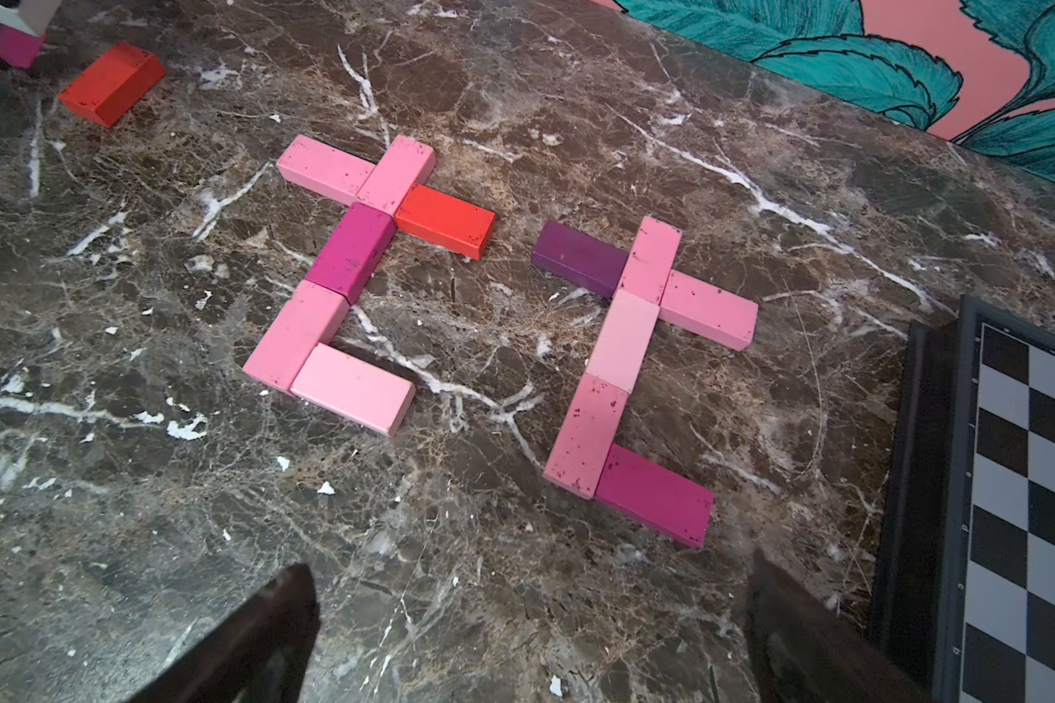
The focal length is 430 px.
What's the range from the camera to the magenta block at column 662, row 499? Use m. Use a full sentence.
The magenta block at column 662, row 499 has a depth from the camera of 0.230 m.

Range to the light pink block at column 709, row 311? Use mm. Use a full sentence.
Looking through the camera, the light pink block at column 709, row 311 is about 275 mm away.

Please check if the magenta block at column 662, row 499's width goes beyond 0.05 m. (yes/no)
no

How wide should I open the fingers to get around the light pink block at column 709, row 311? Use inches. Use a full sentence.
Width-wise, the light pink block at column 709, row 311 comes in at 1.3 in.

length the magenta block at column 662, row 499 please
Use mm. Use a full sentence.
At full length, the magenta block at column 662, row 499 measures close to 61 mm.

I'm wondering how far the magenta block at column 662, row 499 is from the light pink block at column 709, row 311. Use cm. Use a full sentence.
The actual distance between the light pink block at column 709, row 311 and the magenta block at column 662, row 499 is close to 11.6 cm.

